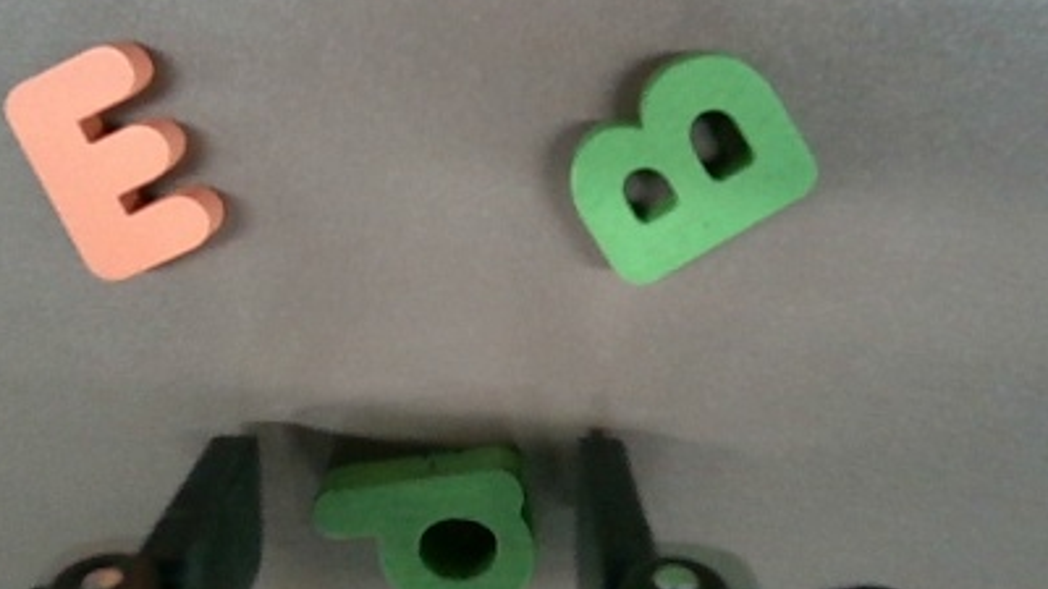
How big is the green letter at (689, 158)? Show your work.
Actual size ≈ 3.1 cm
Edges: (583, 222), (781, 103)
Apparent size = √((781 − 583)² + (222 − 103)²) = 231 px
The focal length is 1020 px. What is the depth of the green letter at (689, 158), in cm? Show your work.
Depth = focal length × actual size ÷ apparent size = 1020 × 3.1 ÷ 231 = 13.7 cm
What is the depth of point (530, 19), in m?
0.144
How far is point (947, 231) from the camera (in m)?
0.147
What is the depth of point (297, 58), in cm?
14.7
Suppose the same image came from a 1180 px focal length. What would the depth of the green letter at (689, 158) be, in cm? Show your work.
Depth = focal length × actual size ÷ apparent size = 1180 × 3.1 ÷ 231 = 15.8 cm
